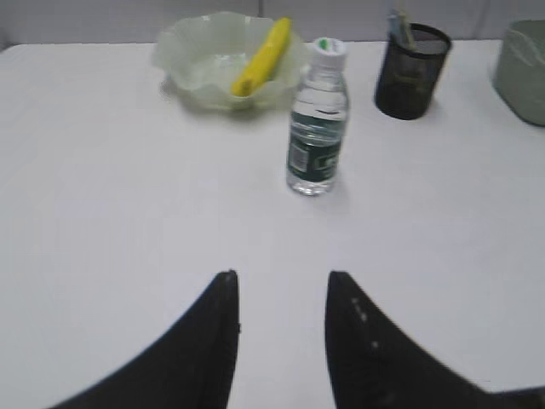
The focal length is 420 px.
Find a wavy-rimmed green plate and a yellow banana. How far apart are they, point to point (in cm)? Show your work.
Wavy-rimmed green plate: at (192, 52), depth: about 63.1 cm
Yellow banana: at (263, 57), depth: about 58.2 cm
Difference in the image plane: about 11.1 cm
Depth difference = 63.1 - 58.2 = 4.9 cm
Straight-line distance = sqrt(difference in the image plane^2 + depth difference^2) = sqrt(11.1^2 + 4.9^2) = 12.1 cm
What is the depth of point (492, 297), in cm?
40.3
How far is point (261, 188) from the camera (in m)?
0.478
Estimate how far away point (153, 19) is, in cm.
65.6
